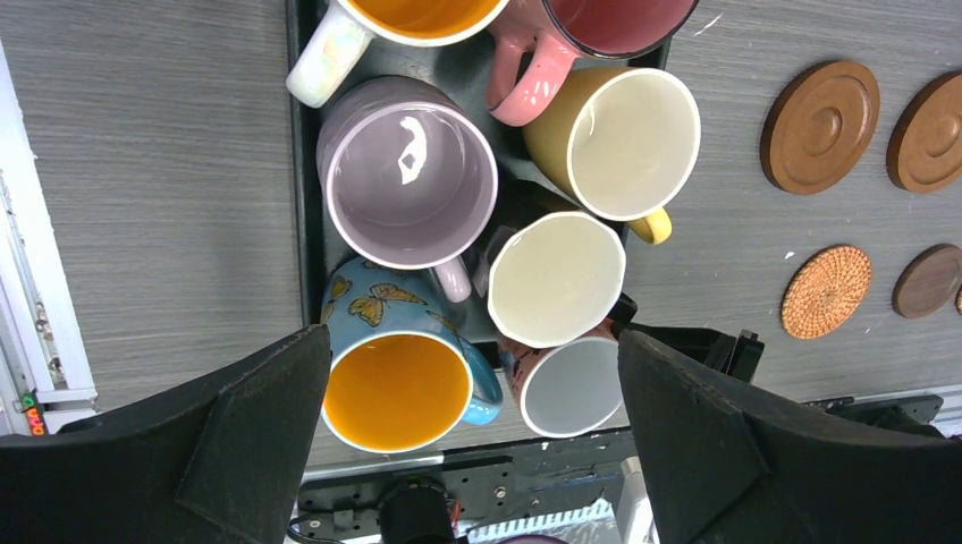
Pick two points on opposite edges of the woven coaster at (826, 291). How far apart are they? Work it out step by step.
True span ≈ 10.7 cm
Edge pixels: (791, 335), (859, 250)
Span in the image = √((859 - 791)² + (335 - 250)²) = 109 px
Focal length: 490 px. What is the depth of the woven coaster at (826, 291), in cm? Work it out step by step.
Depth = focal length · true span / span in the image = 490 · 10.7 / 109 = 48.1 cm
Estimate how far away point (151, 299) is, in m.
0.329
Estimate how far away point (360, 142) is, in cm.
31.5
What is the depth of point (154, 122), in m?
0.287
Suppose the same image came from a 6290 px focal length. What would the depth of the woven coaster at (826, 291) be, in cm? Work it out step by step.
Depth = focal length · true span / span in the image = 6290 · 10.7 / 109 = 617.5 cm
